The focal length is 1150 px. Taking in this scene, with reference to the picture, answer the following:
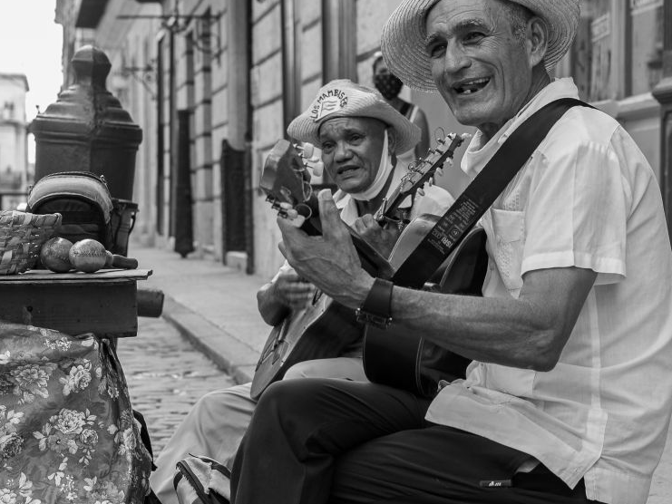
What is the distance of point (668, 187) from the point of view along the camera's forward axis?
5.31 meters

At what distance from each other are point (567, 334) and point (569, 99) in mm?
459

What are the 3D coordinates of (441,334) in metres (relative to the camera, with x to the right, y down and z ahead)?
(0.18, 0.14, 1.92)

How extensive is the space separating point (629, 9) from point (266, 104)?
768 cm

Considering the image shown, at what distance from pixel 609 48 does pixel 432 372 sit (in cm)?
422

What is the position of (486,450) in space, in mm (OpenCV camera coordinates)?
(267, 351, 2035)

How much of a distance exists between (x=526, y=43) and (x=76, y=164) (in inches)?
113

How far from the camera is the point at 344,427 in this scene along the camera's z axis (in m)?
2.14

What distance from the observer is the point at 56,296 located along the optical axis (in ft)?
9.63

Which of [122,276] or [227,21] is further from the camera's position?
[227,21]

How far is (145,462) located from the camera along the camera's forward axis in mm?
3085

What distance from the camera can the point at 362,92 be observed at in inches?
143

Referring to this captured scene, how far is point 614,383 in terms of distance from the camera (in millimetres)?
1961

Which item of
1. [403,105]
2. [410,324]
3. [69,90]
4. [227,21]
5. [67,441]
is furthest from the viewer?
[227,21]

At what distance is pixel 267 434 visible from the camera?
2097 mm

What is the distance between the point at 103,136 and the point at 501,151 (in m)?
2.94

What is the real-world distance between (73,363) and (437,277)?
109 centimetres

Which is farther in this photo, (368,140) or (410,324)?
(368,140)

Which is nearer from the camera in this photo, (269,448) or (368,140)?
(269,448)

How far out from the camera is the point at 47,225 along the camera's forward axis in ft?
9.80

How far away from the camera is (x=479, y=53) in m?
2.13

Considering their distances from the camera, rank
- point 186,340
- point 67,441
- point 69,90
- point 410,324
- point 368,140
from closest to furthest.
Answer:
point 410,324 → point 67,441 → point 368,140 → point 69,90 → point 186,340

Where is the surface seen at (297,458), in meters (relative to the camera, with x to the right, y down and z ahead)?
(-0.07, 0.37, 2.08)
